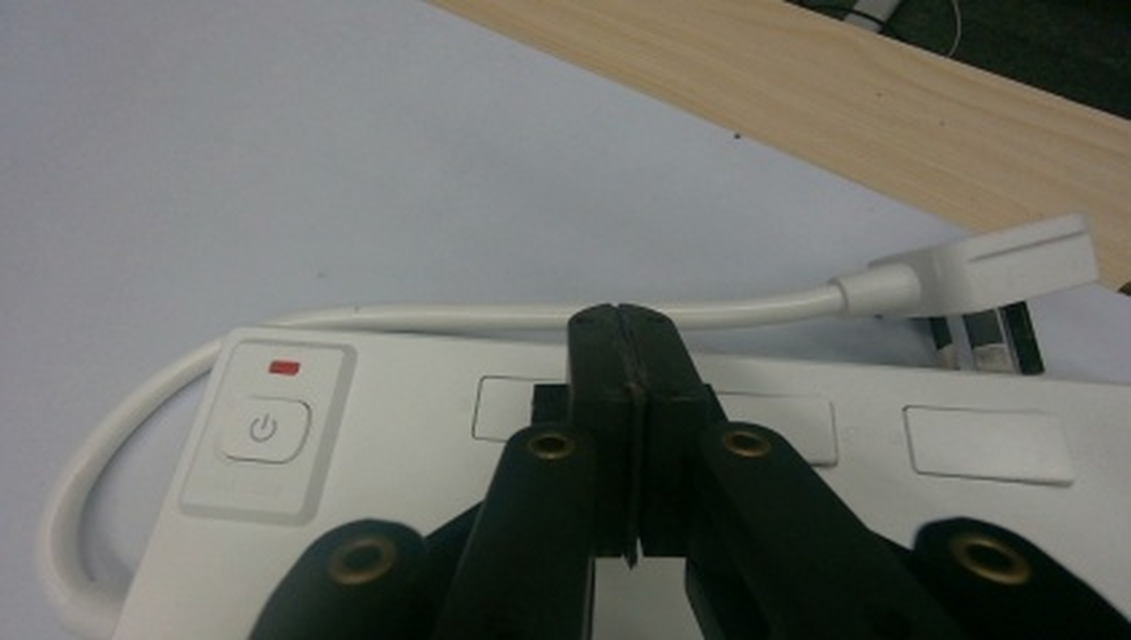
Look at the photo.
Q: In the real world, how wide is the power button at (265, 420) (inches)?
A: 0.5 in
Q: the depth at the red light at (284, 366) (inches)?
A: 5.0 in
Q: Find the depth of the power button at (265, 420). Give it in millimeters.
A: 121 mm
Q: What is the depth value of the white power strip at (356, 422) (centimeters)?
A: 12.2 cm
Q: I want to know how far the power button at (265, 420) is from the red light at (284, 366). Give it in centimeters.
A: 1.2 cm
